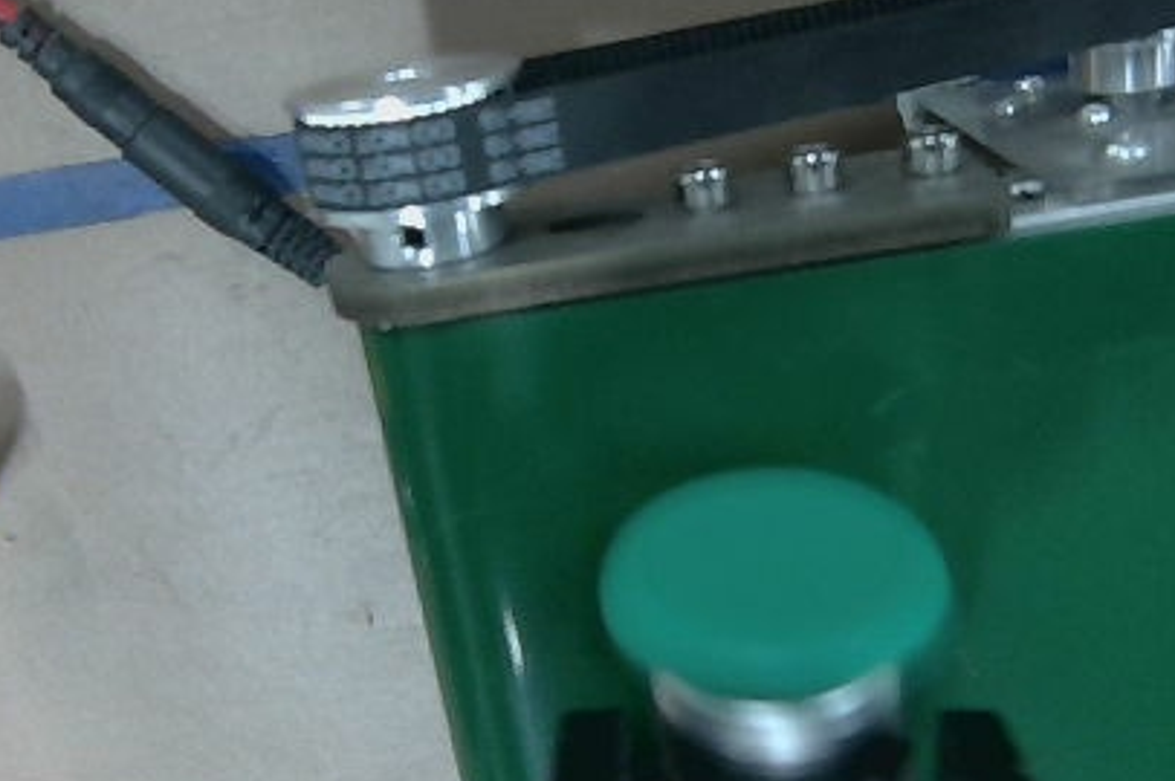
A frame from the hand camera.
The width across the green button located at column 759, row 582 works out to 1.6 inches.
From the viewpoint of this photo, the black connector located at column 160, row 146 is 8.3 inches away.
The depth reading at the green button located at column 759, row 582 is 6.0 inches.
